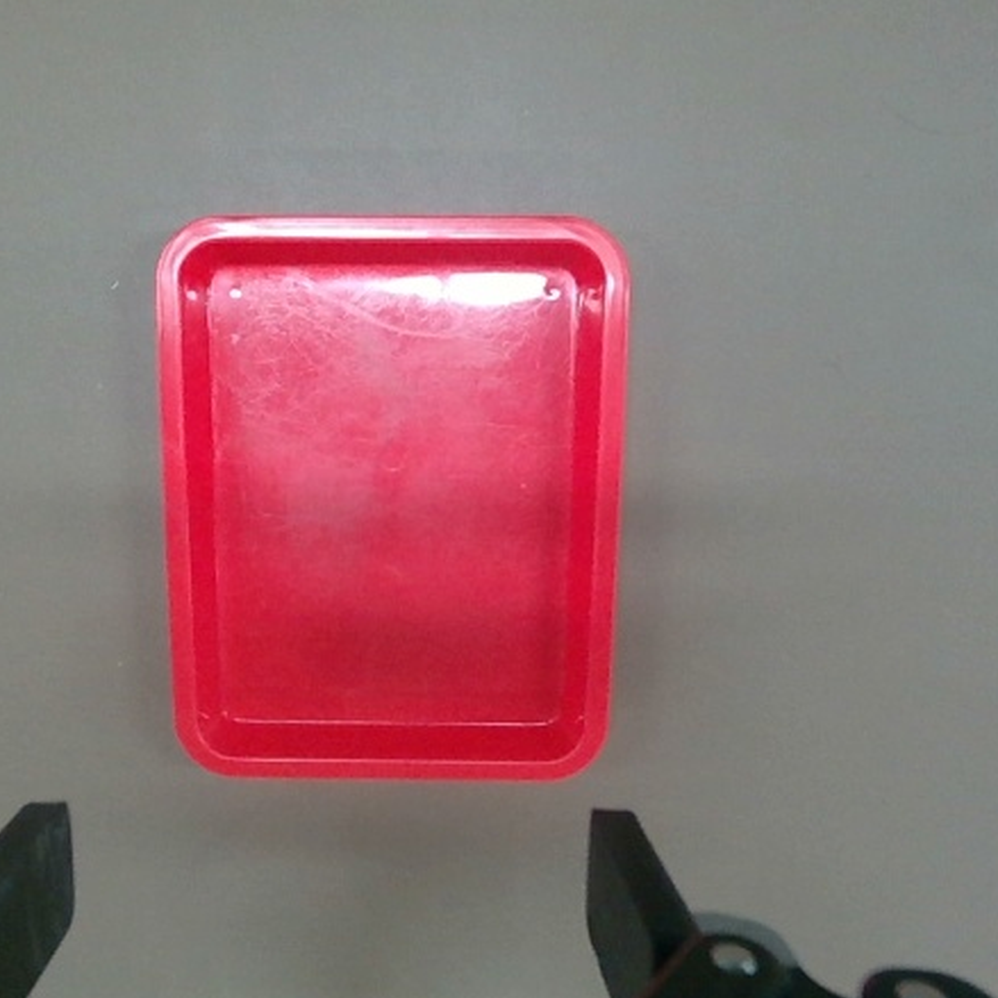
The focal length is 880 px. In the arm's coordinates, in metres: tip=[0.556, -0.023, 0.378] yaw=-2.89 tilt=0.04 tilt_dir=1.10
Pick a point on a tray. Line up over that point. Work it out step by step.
Tray: pixel (394, 492)
Where the gripper would land: (390, 515)
Error right in the image ≈ 0.003 m
Error up in the image ≈ 0.014 m
Image right, in the arm's axes = (cos(yaw), sin(yaw)) = (cos(-2.89), sin(-2.89)) = (-0.969, -0.249)
Image up, in the arm's axes = (-sin(yaw), cos(yaw)) = (0.249, -0.969)
Move = error right * image right + error up * image up = 0.003 * (-0.969, -0.249) + 0.014 * (0.249, -0.969) = (0.001, -0.014) m
New position = tip + move = (0.556, -0.023) + (0.001, -0.014) = (0.557, -0.037) m
Length of the move = sqrt(0.001^2 + (-0.014)^2) = 0.014 m
Lined up before moving (within 0.02 m)? 0.014 < 0.02, so yes
